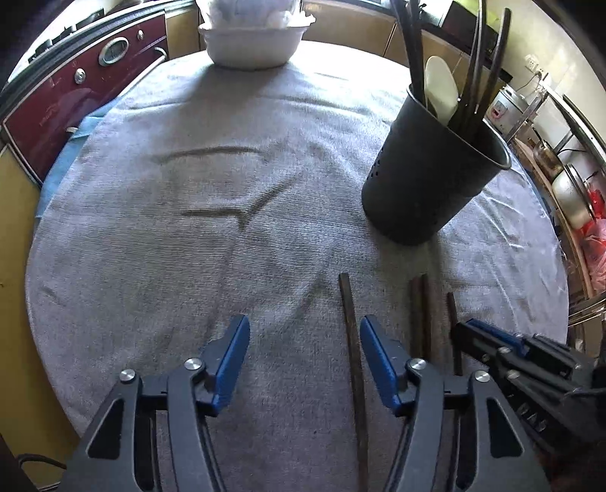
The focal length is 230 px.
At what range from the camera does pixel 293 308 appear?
0.469 ft

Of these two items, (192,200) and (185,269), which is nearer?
(185,269)

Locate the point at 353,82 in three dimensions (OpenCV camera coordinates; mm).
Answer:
(83, -289, 291)

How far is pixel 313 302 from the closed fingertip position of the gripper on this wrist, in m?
0.02

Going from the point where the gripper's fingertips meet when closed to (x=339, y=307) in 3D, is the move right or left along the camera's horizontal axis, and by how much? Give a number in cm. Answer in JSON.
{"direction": "right", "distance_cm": 2.4}

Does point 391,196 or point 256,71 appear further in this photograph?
point 256,71

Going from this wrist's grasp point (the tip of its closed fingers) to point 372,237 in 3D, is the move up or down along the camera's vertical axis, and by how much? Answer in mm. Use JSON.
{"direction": "up", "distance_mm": 52}

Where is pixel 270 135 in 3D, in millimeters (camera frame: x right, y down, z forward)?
(-32, -122, 203)

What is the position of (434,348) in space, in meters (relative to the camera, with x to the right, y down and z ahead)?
(0.098, 0.066, 0.144)

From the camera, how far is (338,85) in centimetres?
27.5

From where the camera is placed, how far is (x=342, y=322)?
14.4 centimetres

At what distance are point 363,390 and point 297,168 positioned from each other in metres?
0.18

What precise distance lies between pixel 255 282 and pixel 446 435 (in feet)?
0.63

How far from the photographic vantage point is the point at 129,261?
0.14 meters

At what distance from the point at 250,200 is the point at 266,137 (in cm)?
8.1

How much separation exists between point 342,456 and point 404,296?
12.1 cm

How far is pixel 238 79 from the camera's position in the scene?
0.25 m

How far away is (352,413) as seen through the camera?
121 mm

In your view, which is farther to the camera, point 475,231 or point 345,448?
point 475,231

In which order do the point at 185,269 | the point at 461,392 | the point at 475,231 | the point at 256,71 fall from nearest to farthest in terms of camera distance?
the point at 461,392 → the point at 185,269 → the point at 475,231 → the point at 256,71

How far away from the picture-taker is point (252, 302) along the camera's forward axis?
0.461ft

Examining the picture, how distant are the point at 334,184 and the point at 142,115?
0.26m

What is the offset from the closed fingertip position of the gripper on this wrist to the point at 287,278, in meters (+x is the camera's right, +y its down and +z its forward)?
(-0.009, -0.023, 0.019)

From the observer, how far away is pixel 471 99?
4.06 inches

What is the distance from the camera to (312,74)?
282 mm

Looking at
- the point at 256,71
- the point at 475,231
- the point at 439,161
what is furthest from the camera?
the point at 256,71

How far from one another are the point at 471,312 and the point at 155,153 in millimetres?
329
